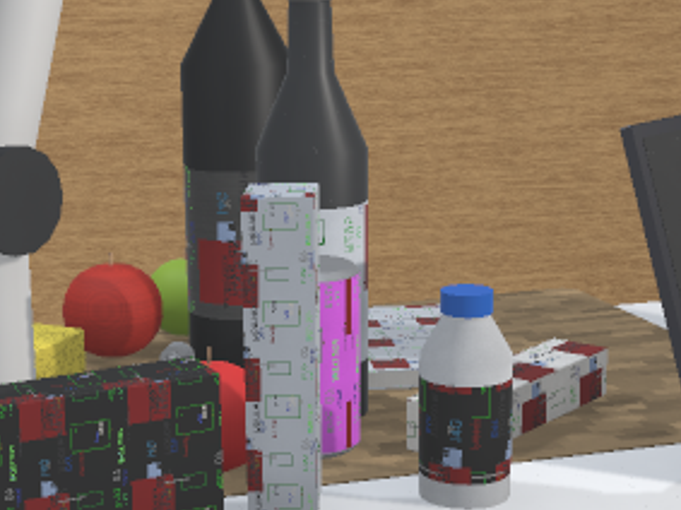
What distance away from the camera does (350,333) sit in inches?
36.76

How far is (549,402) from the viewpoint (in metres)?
1.013

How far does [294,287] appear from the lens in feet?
2.686

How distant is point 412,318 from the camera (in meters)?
1.236

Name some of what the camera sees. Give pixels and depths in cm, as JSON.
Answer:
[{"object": "bottle", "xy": [222, 147], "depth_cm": 110.6}]

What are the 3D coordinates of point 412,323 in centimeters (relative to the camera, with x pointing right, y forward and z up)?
(5.8, 122.1, -5.7)

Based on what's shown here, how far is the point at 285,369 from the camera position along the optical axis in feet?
2.719

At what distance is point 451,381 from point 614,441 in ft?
0.589

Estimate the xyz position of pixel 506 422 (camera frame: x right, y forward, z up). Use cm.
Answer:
(9.6, 86.4, -9.7)

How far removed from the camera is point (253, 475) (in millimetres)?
843

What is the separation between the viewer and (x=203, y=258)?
3.713 ft

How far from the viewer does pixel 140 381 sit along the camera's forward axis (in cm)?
78.4
